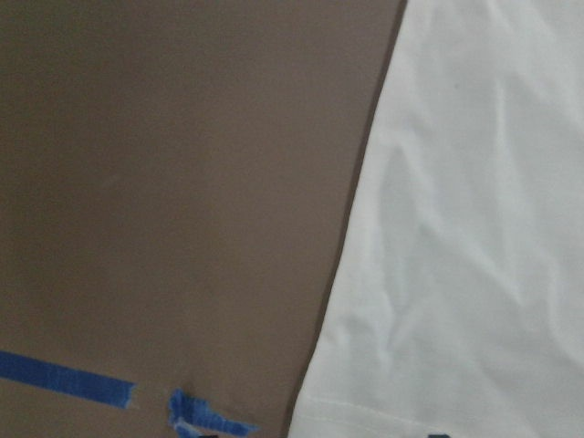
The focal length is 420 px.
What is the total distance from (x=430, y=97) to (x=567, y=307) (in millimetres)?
94

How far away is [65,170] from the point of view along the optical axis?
166mm

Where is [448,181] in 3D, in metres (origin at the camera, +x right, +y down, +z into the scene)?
(0.059, -0.015, 0.161)

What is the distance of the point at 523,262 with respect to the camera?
0.159m

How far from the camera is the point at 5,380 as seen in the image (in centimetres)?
16.5

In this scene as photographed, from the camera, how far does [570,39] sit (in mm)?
160

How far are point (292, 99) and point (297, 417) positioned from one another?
12.1 centimetres

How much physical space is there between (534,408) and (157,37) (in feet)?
0.662

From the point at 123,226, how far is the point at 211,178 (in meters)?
0.039

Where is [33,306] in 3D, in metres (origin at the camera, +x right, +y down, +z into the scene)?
(-0.101, 0.033, 0.165)

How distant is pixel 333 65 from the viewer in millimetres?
163

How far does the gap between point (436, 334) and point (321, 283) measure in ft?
0.154

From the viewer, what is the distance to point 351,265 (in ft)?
0.529

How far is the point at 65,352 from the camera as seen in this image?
16.4 centimetres

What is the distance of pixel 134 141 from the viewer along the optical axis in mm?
165

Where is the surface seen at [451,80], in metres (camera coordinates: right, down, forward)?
(0.060, -0.054, 0.161)

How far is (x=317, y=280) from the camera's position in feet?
0.530

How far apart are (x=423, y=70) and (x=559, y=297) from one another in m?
0.100
